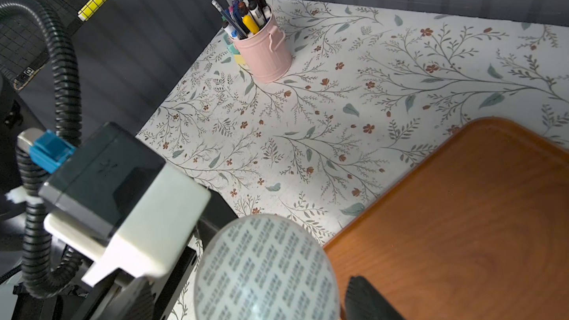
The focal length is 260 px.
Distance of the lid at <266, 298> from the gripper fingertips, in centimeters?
Estimated at 0.7 cm.
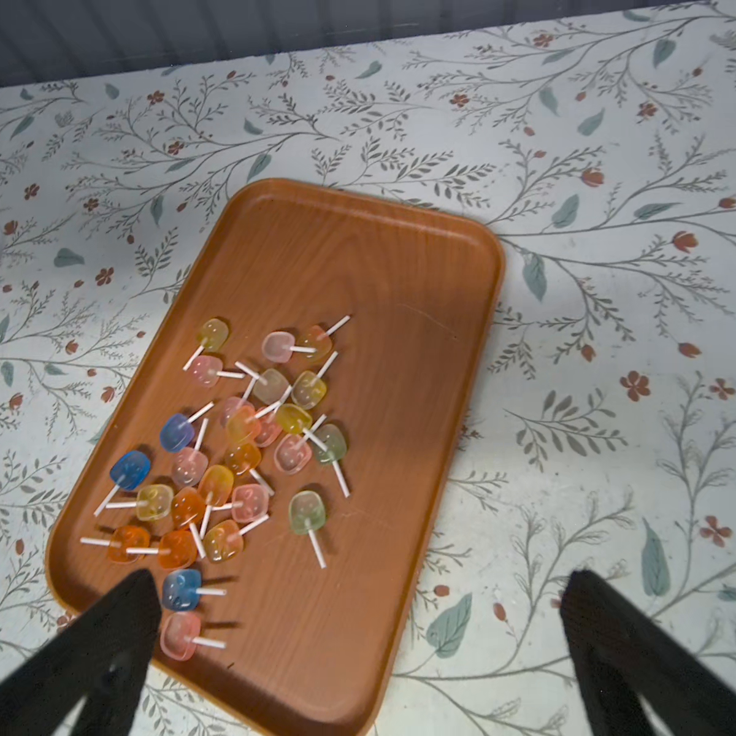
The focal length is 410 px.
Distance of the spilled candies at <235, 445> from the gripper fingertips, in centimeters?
Estimated at 18.6 cm.
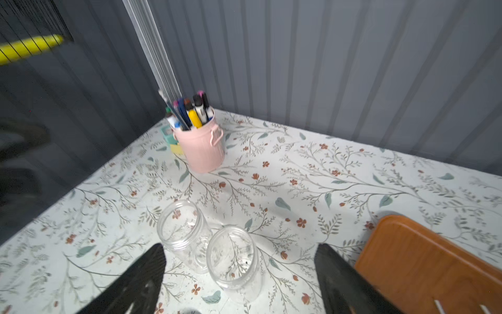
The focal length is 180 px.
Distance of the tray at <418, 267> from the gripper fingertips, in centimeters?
Estimated at 30.3 cm.
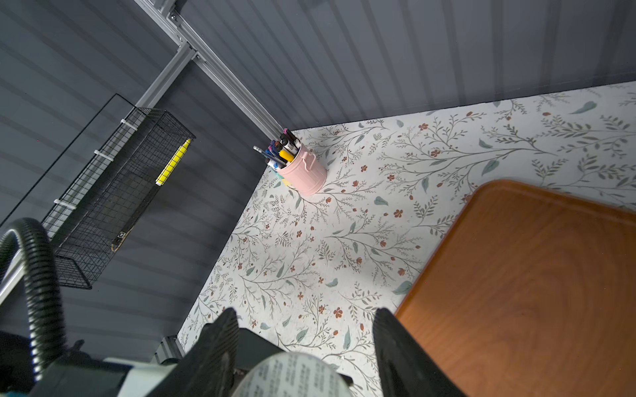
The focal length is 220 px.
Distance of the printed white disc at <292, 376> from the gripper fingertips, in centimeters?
Estimated at 1.9 cm.
